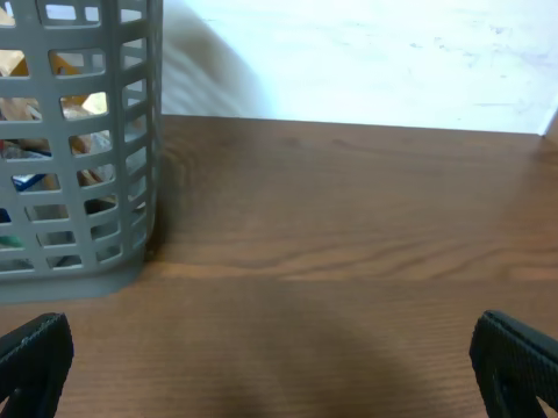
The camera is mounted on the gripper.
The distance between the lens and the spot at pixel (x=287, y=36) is 54.6 centimetres.
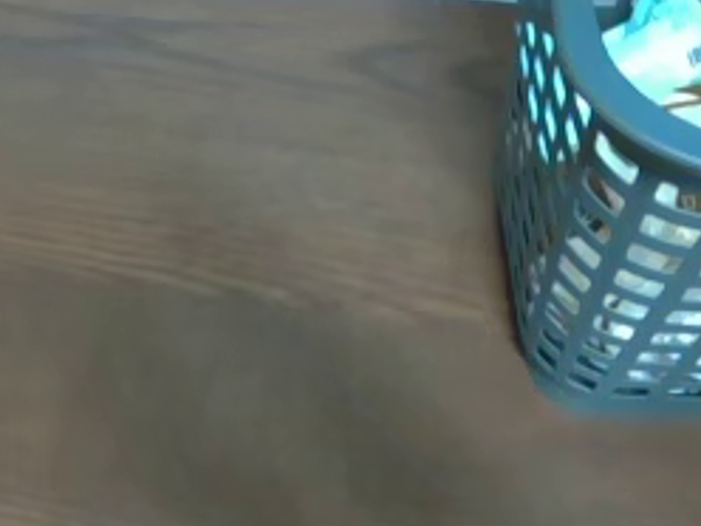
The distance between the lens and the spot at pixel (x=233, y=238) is 65.2 centimetres.
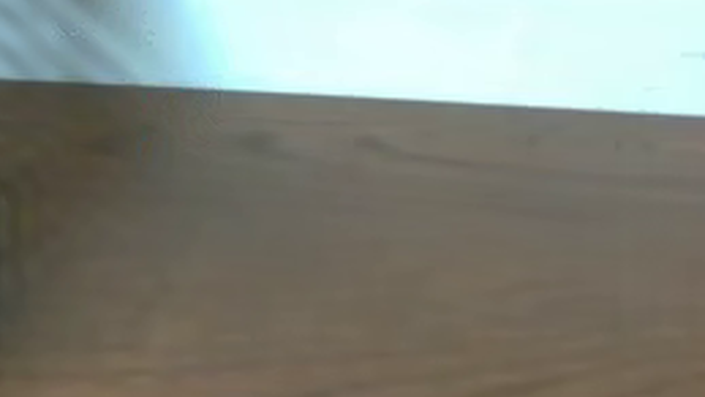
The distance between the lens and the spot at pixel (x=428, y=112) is 64.4 centimetres.
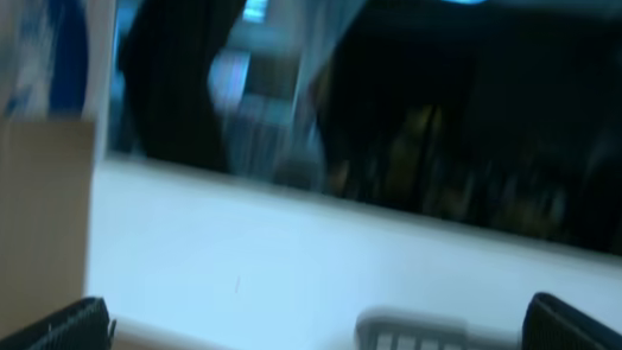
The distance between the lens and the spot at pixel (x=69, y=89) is 72.5 centimetres.
